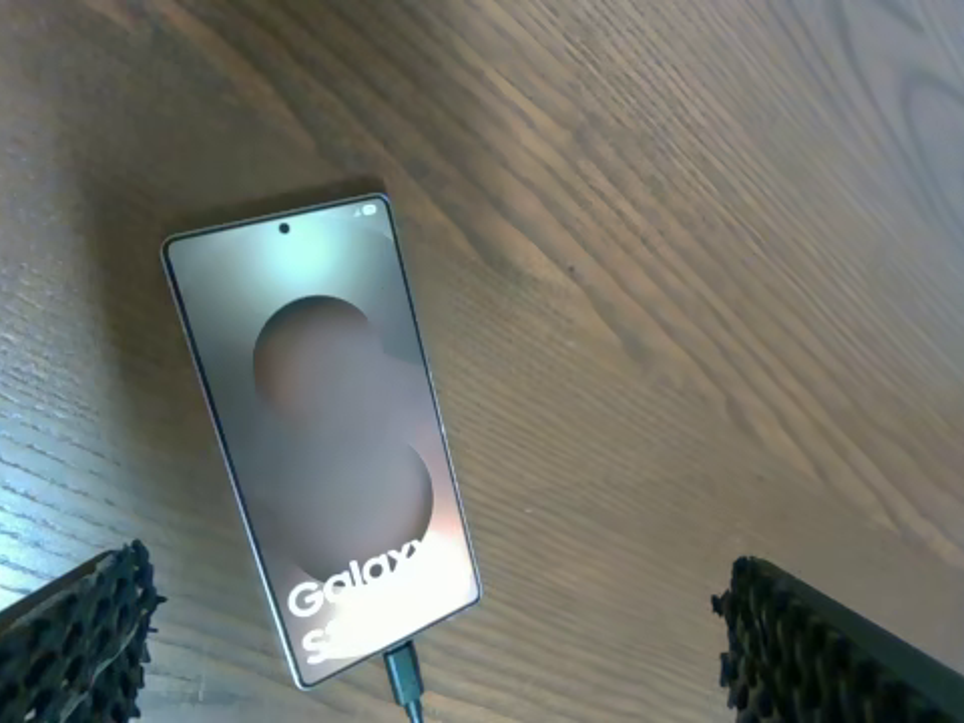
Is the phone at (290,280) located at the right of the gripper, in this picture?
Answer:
No
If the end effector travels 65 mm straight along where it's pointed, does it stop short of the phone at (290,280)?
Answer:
Yes
